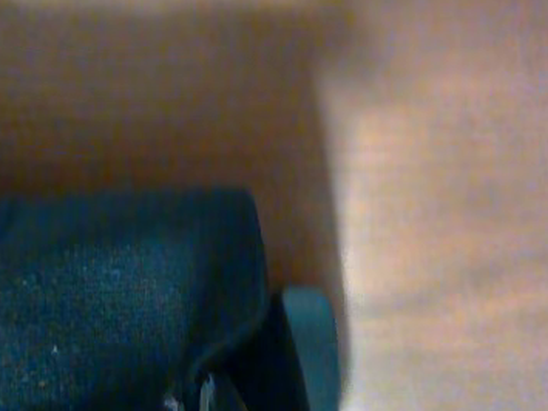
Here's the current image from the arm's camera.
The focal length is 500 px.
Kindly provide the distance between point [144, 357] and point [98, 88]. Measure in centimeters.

9.1 cm

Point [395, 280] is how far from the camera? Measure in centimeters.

18.9 cm

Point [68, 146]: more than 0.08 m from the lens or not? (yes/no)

Yes

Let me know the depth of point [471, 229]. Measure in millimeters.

182 mm

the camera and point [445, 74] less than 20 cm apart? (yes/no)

Yes

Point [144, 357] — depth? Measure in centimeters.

13.1 cm

